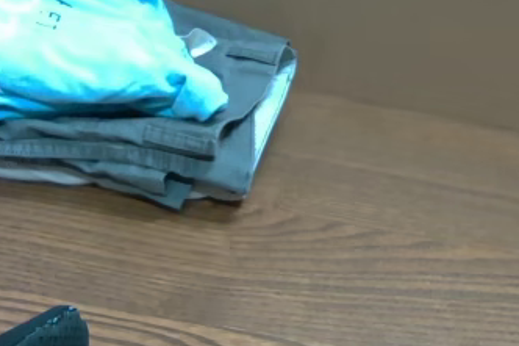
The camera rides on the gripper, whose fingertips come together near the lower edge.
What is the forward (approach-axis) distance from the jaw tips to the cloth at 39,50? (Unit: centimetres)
About 25.6 cm.

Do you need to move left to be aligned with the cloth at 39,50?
Yes.

